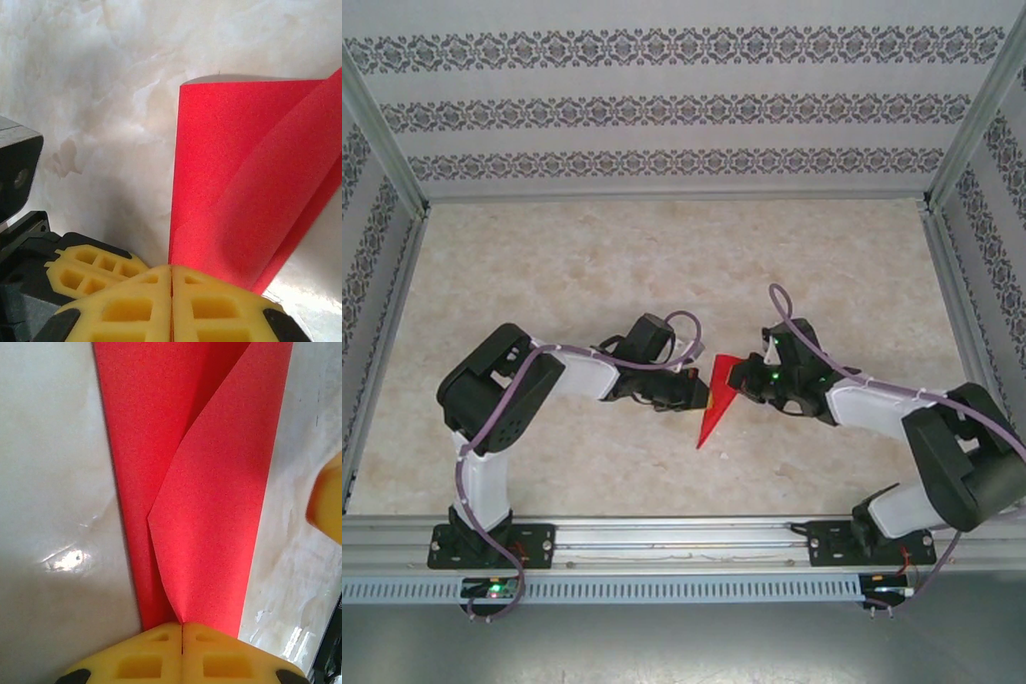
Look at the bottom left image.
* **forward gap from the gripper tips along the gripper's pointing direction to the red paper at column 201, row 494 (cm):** 2
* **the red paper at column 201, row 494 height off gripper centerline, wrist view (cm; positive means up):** +4
